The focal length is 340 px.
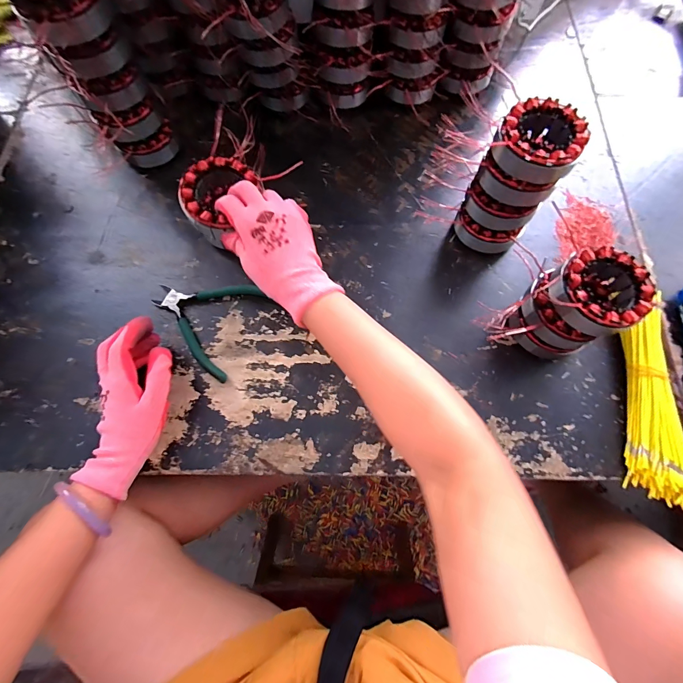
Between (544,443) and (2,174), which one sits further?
(2,174)

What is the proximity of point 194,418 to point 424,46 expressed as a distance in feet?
1.888

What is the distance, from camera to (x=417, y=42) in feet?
1.557

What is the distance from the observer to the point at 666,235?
48.1 centimetres

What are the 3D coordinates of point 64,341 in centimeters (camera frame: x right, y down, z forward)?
(-33.7, 0.0, 41.7)

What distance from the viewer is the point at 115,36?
1.278 feet

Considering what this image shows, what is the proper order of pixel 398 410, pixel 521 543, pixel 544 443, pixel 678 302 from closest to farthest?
pixel 521 543
pixel 398 410
pixel 544 443
pixel 678 302

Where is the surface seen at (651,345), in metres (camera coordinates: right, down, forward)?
(0.363, 0.005, 0.402)

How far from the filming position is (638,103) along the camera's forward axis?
551 mm

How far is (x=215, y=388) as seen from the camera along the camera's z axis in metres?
0.407

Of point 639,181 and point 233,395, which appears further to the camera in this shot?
point 639,181

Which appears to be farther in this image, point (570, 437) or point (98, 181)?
point (98, 181)

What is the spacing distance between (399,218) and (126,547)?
52.7 centimetres

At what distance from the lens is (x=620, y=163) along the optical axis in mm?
516

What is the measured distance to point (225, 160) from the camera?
0.381 metres

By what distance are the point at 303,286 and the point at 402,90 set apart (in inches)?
16.97

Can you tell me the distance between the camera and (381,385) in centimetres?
29.6

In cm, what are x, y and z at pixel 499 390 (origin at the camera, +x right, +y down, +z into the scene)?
(18.9, 5.9, 41.0)

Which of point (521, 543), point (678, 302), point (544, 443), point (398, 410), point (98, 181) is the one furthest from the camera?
point (98, 181)

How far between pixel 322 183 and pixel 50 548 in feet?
1.722

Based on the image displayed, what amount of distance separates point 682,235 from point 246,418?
2.102 ft

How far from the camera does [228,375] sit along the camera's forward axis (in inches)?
16.23

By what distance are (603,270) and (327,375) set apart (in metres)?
0.320
